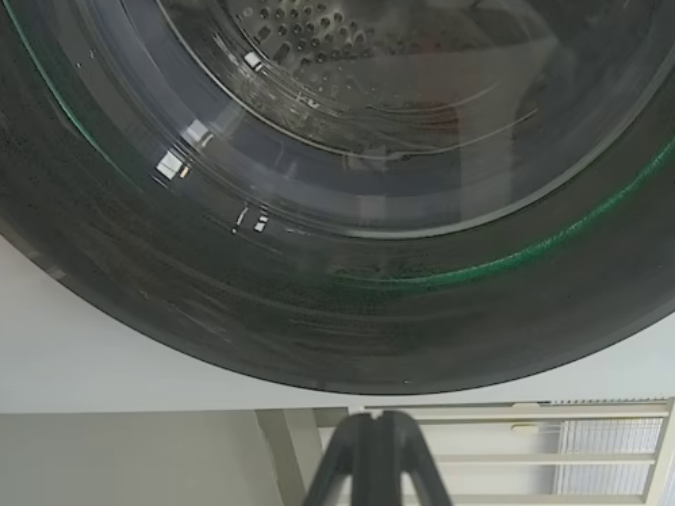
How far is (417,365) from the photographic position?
40.3 cm

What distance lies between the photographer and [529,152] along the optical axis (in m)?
0.377

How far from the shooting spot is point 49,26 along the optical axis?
352 millimetres

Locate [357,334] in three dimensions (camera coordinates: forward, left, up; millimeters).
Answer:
(405, -13, -51)

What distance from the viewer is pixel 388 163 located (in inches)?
15.86

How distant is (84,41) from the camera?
36.4 cm

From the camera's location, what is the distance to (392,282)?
0.408m

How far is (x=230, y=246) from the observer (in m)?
0.408

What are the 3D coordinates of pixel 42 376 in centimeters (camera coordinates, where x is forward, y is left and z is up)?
(46.1, 20.4, -8.7)

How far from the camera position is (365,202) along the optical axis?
40.9 cm

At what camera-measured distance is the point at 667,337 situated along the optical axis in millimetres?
386
